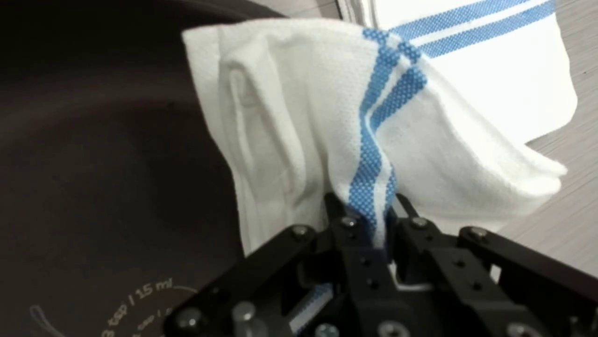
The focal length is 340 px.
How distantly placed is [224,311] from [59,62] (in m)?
0.121

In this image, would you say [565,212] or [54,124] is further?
[565,212]

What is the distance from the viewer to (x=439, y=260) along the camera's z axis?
3.94 inches

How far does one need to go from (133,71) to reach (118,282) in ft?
0.336

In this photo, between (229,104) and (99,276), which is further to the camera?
(99,276)

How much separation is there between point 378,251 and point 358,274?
0.014 m

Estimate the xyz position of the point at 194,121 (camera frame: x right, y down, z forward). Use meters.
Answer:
(-0.052, -0.024, 0.170)

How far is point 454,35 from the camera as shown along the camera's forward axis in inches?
7.91

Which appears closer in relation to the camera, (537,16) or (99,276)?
(99,276)

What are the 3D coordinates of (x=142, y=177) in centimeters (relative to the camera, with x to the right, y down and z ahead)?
(-7.7, 0.4, 16.7)

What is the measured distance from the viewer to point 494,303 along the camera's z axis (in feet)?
0.271

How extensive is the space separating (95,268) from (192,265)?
0.045 metres

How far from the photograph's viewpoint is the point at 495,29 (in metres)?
0.209

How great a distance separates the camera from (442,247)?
0.107m

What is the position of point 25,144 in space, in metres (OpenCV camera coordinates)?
(-0.119, -0.011, 0.149)

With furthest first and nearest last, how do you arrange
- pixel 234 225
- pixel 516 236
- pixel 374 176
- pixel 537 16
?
pixel 516 236 > pixel 537 16 > pixel 234 225 > pixel 374 176

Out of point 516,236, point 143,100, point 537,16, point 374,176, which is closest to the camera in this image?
point 374,176

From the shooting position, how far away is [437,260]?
0.330 feet

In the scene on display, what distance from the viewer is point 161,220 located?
0.173 metres

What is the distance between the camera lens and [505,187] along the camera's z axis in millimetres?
149

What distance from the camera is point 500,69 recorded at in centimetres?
21.4

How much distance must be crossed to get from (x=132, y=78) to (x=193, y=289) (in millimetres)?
110

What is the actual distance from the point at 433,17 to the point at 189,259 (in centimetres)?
19.0
